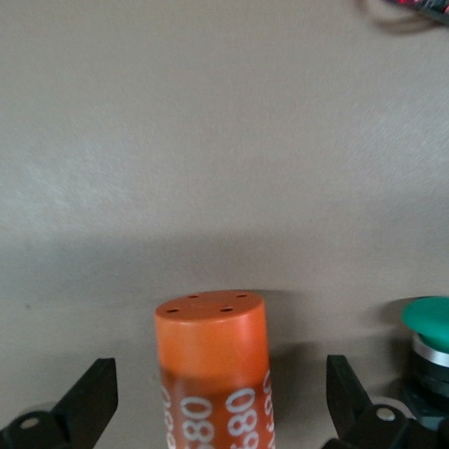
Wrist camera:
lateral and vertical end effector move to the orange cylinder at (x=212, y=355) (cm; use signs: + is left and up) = [0.1, 2.1]
